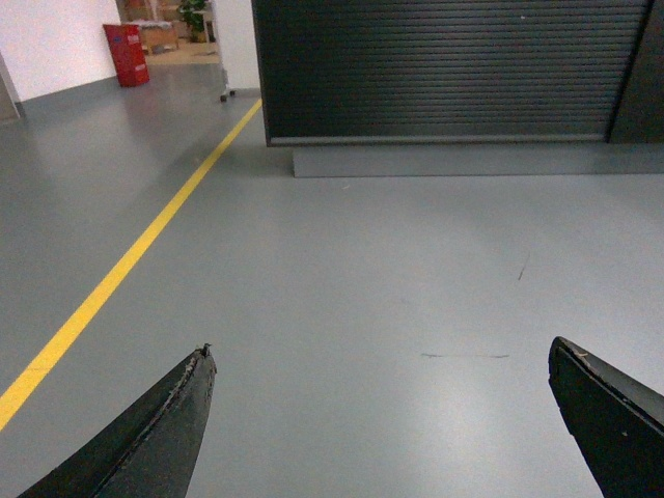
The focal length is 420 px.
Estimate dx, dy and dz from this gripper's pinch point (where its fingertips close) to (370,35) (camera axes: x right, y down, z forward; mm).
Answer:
(87, -781, 1321)

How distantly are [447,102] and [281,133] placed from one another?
0.63 metres

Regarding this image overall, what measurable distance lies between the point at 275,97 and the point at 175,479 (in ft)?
5.25

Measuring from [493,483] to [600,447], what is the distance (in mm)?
682

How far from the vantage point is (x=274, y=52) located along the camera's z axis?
145.7 centimetres

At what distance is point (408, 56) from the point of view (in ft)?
4.76

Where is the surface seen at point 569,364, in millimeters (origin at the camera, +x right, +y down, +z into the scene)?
(50, 24, 91)

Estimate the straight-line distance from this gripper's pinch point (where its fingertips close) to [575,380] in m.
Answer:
0.04

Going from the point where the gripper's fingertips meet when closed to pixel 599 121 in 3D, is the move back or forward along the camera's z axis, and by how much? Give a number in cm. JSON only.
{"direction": "forward", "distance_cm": 145.7}

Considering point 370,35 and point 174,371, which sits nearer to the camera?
point 174,371

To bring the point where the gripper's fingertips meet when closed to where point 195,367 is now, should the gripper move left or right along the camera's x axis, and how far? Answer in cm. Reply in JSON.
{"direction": "left", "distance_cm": 4.0}

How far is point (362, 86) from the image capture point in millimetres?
1504

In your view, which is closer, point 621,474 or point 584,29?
point 621,474

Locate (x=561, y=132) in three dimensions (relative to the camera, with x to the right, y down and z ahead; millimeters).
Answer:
(835, -474, 1578)

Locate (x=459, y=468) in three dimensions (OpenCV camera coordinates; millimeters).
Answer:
(191, 350, 678)

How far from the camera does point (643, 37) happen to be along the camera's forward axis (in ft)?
4.63

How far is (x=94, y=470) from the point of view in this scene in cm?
6.4

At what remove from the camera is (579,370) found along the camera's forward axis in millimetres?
87

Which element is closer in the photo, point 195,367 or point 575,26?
point 195,367

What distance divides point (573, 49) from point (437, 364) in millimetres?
1258

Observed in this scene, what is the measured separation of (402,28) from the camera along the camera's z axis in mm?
1409

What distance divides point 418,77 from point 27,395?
4.752ft

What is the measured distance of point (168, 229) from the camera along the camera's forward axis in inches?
54.30

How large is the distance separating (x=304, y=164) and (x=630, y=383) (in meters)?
1.70

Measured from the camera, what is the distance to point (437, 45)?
1432mm
